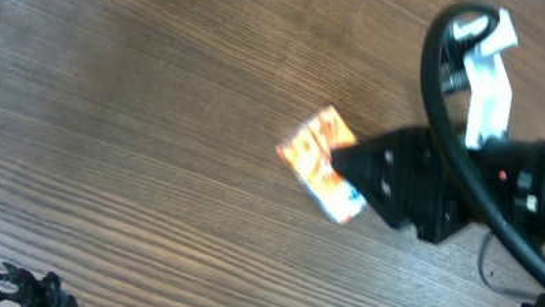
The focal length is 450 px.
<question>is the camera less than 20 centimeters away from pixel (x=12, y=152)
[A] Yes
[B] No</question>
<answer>B</answer>
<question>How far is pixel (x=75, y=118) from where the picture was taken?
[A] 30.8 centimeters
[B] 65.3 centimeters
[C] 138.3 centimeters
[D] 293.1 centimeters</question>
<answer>A</answer>
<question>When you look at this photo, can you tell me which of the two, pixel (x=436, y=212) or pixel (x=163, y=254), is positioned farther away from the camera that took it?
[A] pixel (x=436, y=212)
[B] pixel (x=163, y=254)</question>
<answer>B</answer>
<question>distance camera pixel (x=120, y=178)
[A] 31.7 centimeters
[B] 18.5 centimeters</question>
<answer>A</answer>
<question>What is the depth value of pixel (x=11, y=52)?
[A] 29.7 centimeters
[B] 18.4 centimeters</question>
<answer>A</answer>
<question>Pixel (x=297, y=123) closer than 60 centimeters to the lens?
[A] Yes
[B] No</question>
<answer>A</answer>
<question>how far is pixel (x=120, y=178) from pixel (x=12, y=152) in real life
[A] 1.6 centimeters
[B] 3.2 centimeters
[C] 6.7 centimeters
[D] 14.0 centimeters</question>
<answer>C</answer>
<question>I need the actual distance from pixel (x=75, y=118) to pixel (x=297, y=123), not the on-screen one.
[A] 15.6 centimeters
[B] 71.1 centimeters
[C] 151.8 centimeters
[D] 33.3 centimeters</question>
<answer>A</answer>
